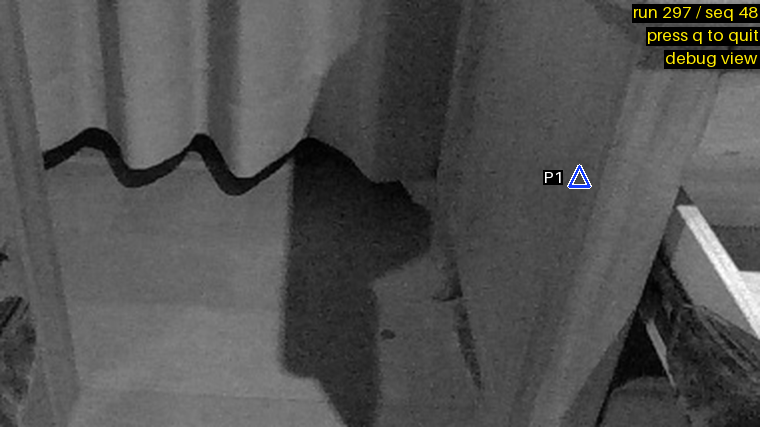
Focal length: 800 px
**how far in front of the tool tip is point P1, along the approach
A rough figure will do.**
26 centimeters

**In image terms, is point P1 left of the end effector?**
No

